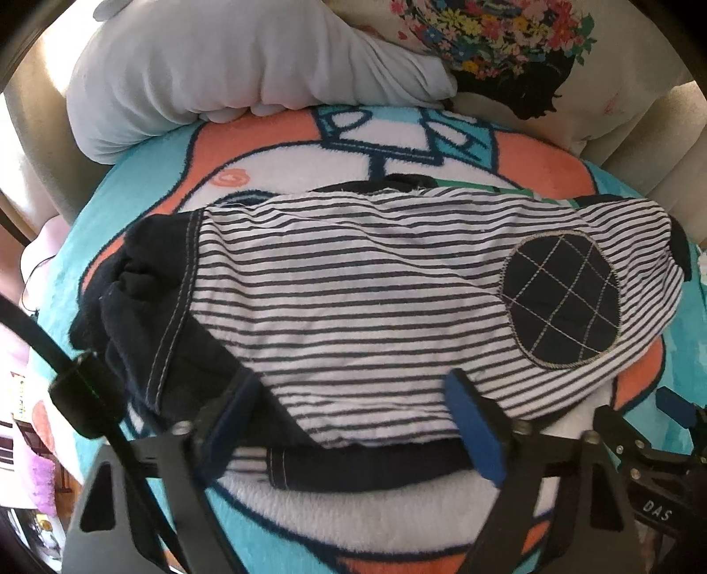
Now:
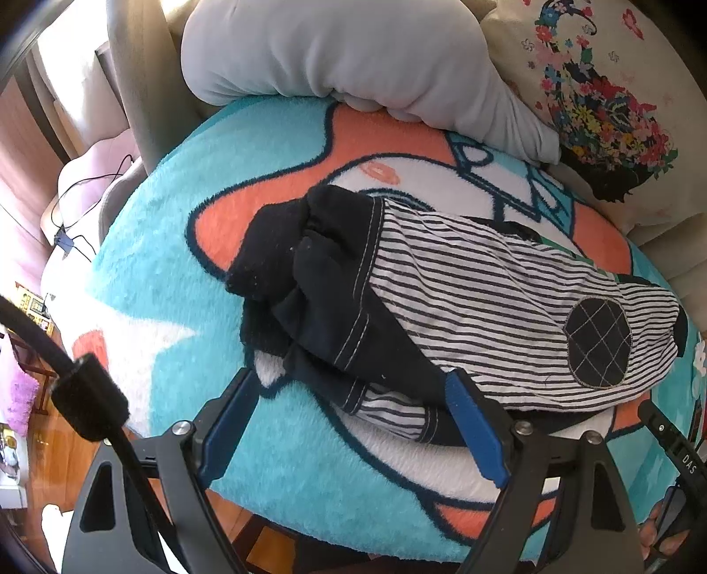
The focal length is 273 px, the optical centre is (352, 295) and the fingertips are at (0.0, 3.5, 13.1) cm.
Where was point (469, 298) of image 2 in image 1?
[320, 293]
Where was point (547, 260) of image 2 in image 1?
[446, 205]
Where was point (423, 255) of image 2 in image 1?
[248, 258]
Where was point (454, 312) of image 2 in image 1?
[298, 318]
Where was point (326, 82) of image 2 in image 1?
[176, 107]
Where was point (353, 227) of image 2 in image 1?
[168, 253]
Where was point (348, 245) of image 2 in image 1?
[165, 275]
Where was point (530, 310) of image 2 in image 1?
[422, 284]
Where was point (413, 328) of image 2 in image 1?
[244, 353]
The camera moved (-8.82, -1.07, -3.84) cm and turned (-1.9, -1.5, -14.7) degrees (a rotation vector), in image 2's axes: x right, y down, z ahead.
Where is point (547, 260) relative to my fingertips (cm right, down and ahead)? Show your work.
Match in image 1: (446, 205)
Lens distortion: too large to triangulate
Depth by eye ≈ 17.6 cm
Right of the camera ≈ 15.6 cm
Down from the camera ≈ -2.8 cm
From the fingertips = (right, down, depth) - fingertips = (15.6, -2.8, 17.6) - (0.0, 3.5, 13.1) = (15.6, -6.3, 4.5) cm
Between the fingers? no
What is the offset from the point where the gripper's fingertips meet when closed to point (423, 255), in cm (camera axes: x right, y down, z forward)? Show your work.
Match in image 1: (248, 258)
Lens distortion: small
Without the rotation = (248, 258) rotated by (1.9, 1.5, 14.7) degrees = (269, 225)
Shift in x = 269 - 423 = -154 px
Pixels from centre = 269 - 352 = -83 px
Depth = (focal length × move right - pixels from centre × move ahead) / shift = (273 × (-8.82) - (-83) × (-3.84)) / (-154) = (-2407.86 - 318.72) / (-154) = -2726.58 / (-154) = 17.7 cm
Right of the camera ≈ 4.8 cm
Down from the camera ≈ -2.7 cm
From the fingertips = (right, down, depth) - fingertips = (4.8, -2.7, 17.7) - (0.0, 3.5, 13.1) = (4.8, -6.2, 4.6) cm
Between the fingers? no
